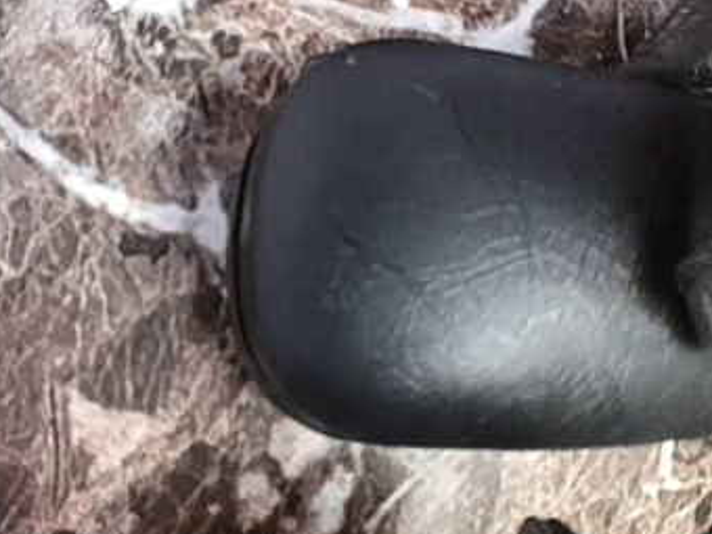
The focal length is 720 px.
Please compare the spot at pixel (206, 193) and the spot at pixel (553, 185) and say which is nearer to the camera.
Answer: the spot at pixel (553, 185)
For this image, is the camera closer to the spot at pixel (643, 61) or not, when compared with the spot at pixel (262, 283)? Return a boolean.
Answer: false
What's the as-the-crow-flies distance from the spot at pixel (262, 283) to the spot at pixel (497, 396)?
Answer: 1.4 in
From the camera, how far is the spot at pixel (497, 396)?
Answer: 3.8 in
